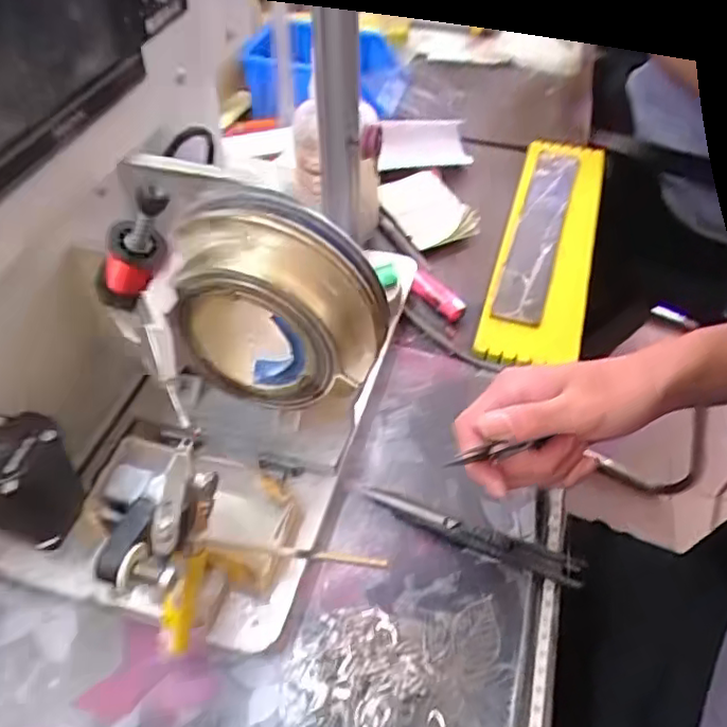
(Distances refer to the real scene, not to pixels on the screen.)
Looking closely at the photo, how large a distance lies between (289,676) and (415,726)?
0.073 m

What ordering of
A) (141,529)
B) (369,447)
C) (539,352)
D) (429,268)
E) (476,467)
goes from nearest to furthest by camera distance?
(141,529) < (476,467) < (369,447) < (539,352) < (429,268)

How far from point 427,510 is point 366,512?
41mm

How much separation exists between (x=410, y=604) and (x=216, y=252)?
23.4cm

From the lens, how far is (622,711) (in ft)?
1.489

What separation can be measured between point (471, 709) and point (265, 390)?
205 mm

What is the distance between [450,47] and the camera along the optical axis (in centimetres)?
86.9

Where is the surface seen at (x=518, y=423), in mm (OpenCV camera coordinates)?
(81, 31, 336)

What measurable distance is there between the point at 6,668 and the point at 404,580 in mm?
231

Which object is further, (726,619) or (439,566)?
(726,619)

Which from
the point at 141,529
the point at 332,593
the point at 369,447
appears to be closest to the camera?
the point at 141,529

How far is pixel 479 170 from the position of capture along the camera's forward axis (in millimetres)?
687

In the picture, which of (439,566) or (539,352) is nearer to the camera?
(439,566)

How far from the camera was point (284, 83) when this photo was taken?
1.949 ft

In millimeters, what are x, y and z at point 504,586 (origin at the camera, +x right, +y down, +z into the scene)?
(87, 137, 393)

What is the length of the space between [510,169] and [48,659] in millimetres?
616

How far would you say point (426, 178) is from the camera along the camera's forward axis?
65.5cm

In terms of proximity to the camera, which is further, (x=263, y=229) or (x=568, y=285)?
(x=568, y=285)

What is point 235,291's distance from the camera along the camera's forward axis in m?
0.298

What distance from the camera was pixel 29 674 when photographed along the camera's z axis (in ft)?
1.172

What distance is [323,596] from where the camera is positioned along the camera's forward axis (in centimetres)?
38.7

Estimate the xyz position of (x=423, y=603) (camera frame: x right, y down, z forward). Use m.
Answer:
(0.036, 0.144, 0.385)

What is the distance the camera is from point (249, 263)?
0.999ft
